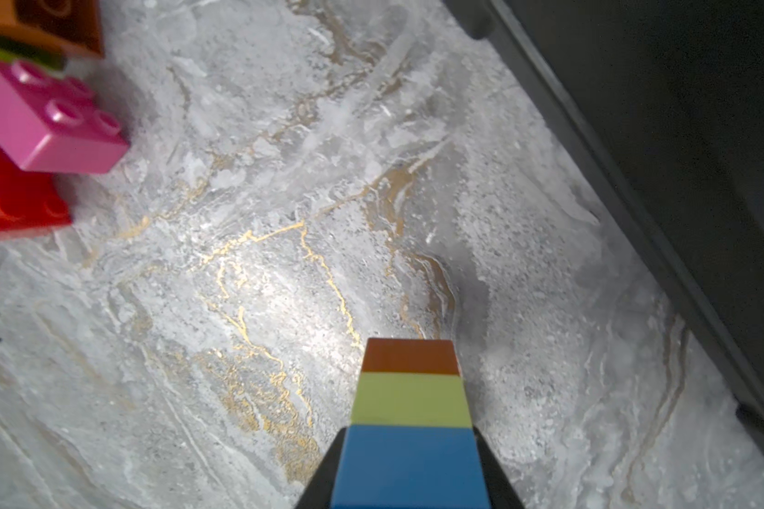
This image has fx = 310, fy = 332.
[request] After flipping this image so top swaps with bottom, is the lime green lego brick at column 53, row 64 on the right or left?
a. right
b. left
[reply] b
[request] To come at the pink lego brick at column 44, row 119 from its side facing away from the gripper, should you approach it from its right or left, in the camera's view?
a. right
b. left
[reply] b
[request] If this photo were rotated 360 degrees, which side would the lime green lego brick at column 53, row 64 be on, right or left?
a. right
b. left
[reply] b
